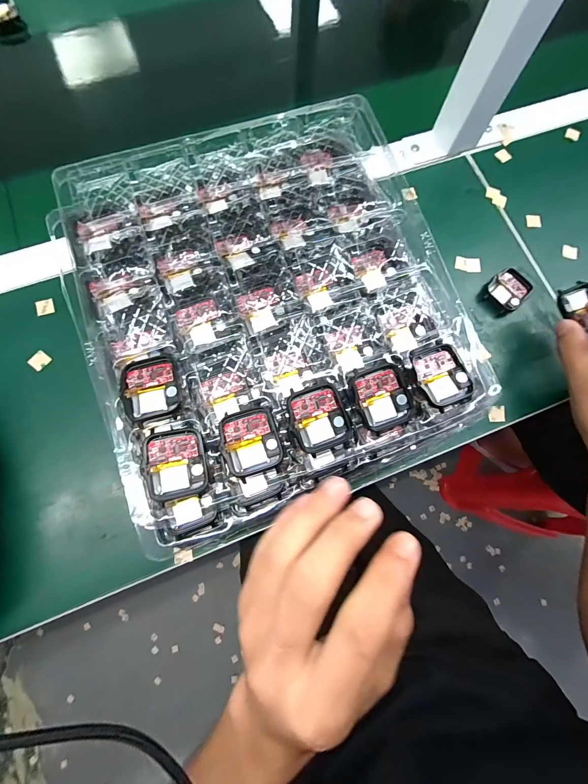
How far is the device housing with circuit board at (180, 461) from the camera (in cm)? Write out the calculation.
Edges: (176, 431), (176, 499)
Real span ~ 4.4 cm
Apparent span = 499 - 431 = 68 px
Focal length ~ 330 px
Depth = focal length * real span / apparent span = 330 * 4.4 / 68 = 21.4 cm
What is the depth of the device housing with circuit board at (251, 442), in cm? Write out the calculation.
Edges: (241, 412), (259, 473)
Real span ~ 4.3 cm
Apparent span = sqrt((259 - 241)**2 + (473 - 412)**2) = 64 px
Depth = focal length * real span / apparent span = 330 * 4.3 / 64 = 22.2 cm
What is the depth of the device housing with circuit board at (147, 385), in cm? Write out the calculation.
Edges: (150, 358), (150, 420)
Real span ~ 4.2 cm
Apparent span = 420 - 358 = 62 px
Depth = focal length * real span / apparent span = 330 * 4.2 / 62 = 22.4 cm
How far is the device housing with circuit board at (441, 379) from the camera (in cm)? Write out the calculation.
Edges: (426, 346), (455, 403)
Real span ~ 4.8 cm
Apparent span = sqrt((455 - 426)**2 + (403 - 346)**2) = 64 px
Depth = focal length * real span / apparent span = 330 * 4.8 / 64 = 24.8 cm
